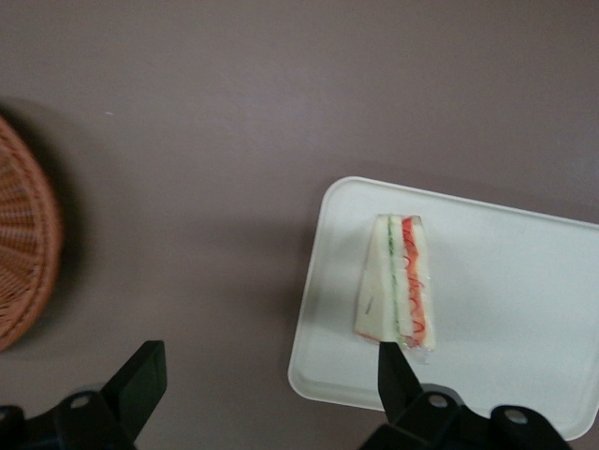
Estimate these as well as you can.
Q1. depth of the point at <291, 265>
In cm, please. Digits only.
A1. 41.1

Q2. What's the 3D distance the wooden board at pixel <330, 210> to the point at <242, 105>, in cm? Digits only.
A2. Can't see any wooden board

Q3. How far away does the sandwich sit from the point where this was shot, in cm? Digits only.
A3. 36.1

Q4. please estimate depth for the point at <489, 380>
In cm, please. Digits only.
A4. 43.4

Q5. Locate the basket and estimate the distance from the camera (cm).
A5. <22, 253>, 39.1 cm

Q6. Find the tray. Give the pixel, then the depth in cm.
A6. <504, 309>, 41.9 cm

